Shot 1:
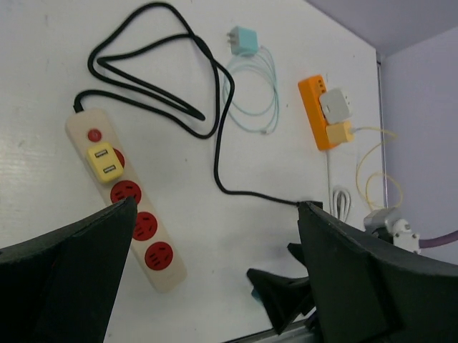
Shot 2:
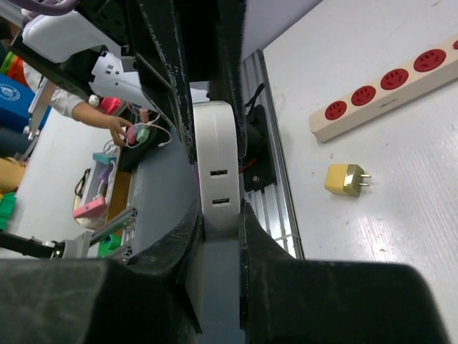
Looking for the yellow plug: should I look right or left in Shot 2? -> Right
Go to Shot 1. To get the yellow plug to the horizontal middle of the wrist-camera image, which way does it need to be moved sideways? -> Right
